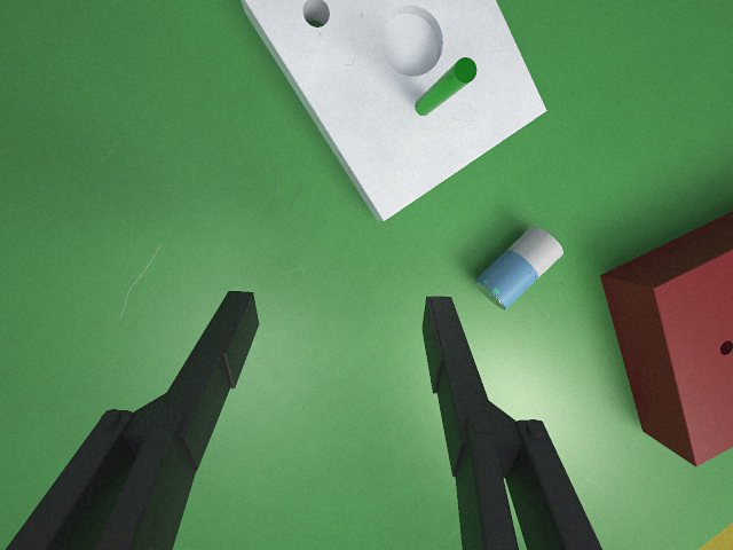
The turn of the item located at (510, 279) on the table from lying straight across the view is 43°.
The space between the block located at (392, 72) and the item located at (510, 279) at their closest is 5.8 cm.
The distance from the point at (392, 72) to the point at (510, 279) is 13.4 cm.
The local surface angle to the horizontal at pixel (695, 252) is 90°.
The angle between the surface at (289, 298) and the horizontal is 0°.
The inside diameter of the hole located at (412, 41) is 3.3 cm.
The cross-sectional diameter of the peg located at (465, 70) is 0.9 cm.
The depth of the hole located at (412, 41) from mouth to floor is 0.8 cm.
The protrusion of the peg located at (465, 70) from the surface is 5.4 cm.
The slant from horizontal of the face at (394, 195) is 0°.
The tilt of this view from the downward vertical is 14°.
